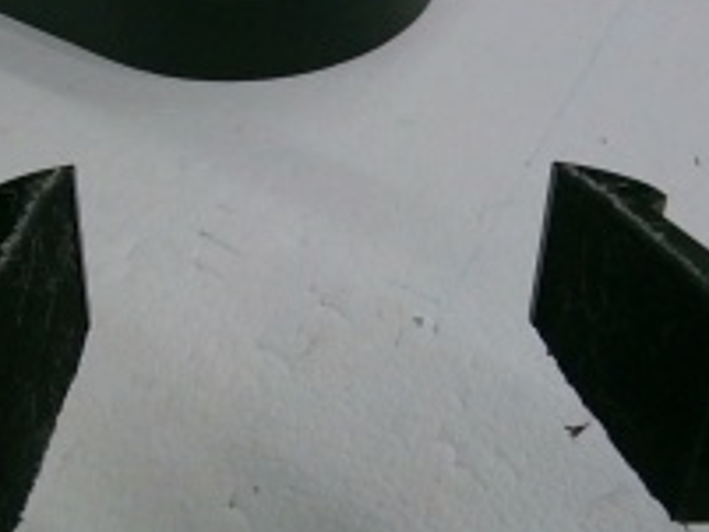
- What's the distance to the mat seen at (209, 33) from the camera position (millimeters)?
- 229 millimeters.
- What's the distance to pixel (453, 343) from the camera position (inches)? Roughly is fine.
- 7 inches.
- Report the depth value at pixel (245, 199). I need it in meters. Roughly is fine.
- 0.21 meters.
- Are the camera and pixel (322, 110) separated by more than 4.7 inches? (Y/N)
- Y.
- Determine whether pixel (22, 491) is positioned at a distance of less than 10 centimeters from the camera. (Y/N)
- Y.
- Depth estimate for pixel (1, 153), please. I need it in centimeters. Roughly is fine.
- 22 centimeters.
